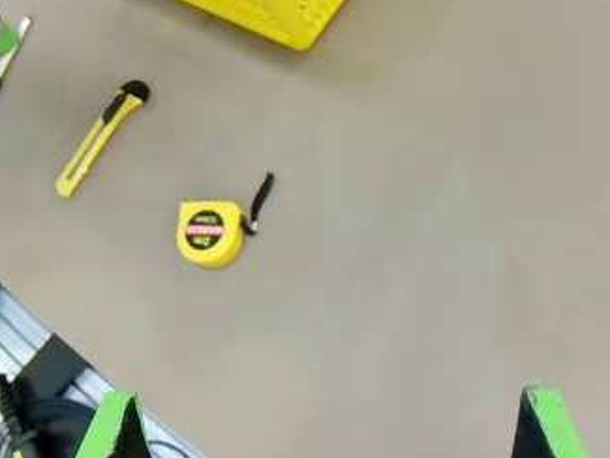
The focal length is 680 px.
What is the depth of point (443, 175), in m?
0.60
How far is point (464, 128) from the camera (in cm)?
60.9
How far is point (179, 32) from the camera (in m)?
0.72
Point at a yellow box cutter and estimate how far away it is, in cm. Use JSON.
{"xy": [134, 92], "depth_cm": 69.4}
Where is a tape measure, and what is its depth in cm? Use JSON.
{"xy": [214, 228], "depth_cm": 60.3}
